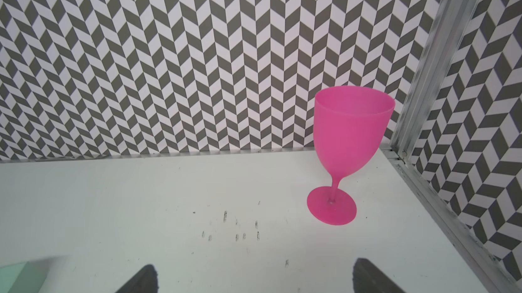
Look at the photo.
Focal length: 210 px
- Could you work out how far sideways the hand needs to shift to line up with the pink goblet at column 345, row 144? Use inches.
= right: 4.7
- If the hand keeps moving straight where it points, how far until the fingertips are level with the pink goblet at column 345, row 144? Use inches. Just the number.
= 6.1
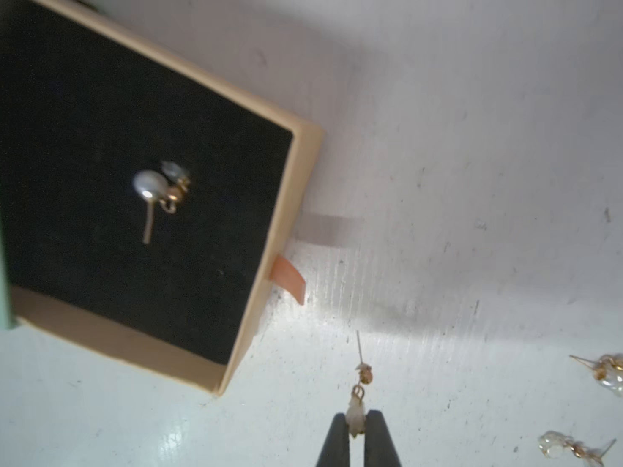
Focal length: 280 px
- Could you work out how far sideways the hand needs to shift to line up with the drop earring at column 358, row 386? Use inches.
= right: 0.3
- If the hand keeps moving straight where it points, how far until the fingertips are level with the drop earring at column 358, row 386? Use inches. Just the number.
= 1.0
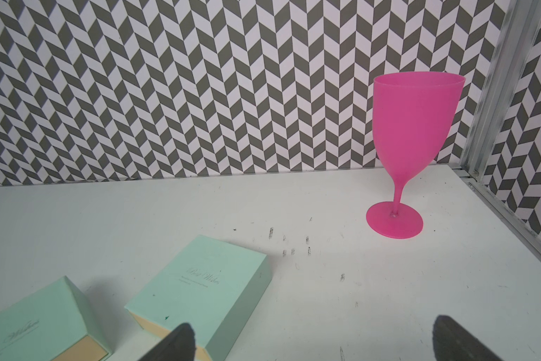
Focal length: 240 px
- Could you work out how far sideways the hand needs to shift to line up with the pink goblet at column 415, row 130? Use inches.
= right: 4.7
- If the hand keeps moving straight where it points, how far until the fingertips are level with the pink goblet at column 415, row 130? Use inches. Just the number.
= 6.9
